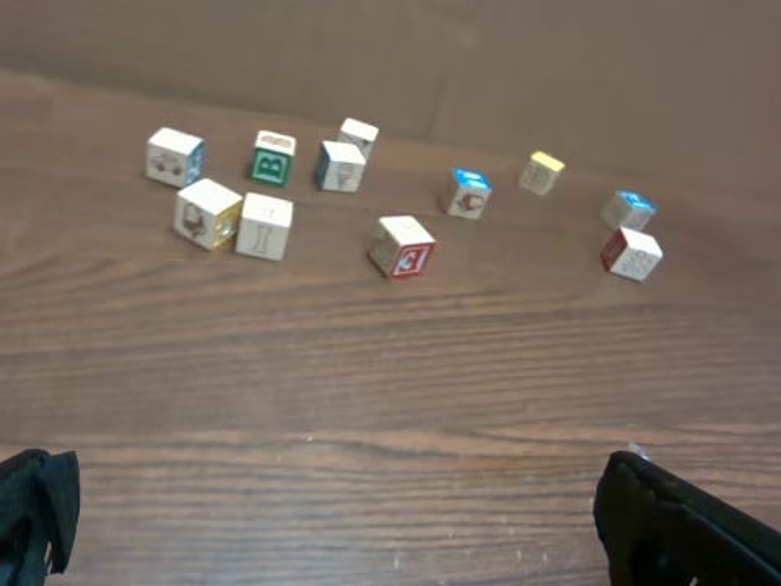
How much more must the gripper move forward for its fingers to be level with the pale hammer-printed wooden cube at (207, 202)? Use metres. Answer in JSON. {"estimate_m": 0.249}
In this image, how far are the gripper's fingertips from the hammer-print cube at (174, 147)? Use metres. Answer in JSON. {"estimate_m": 0.320}
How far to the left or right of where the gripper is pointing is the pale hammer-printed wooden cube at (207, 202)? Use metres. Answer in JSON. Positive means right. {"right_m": -0.067}
